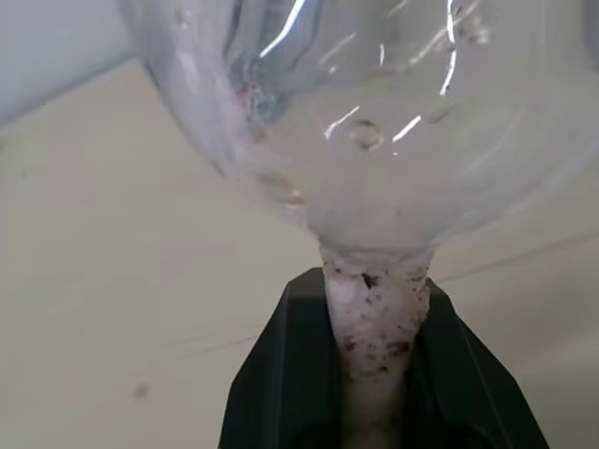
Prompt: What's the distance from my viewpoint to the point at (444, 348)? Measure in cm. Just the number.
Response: 6.5

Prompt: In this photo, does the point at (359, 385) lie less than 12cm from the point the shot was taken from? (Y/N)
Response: Y.

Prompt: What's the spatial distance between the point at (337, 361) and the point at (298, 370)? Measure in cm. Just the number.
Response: 0.6

